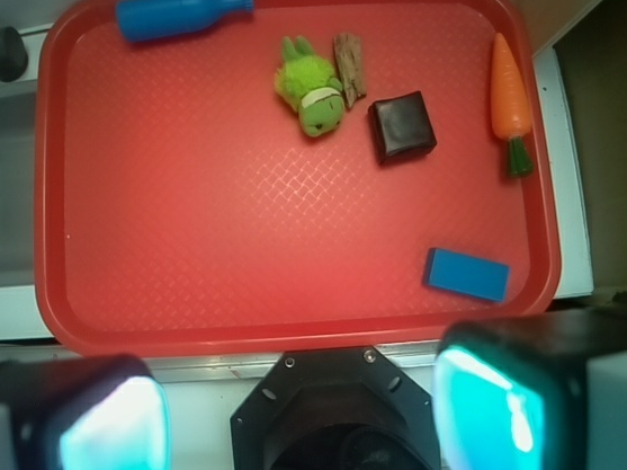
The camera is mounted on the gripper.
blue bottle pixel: <180, 12>
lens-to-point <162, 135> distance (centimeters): 30.6
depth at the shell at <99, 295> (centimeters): not visible
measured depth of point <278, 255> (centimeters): 29.8
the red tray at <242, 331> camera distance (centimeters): 28.6
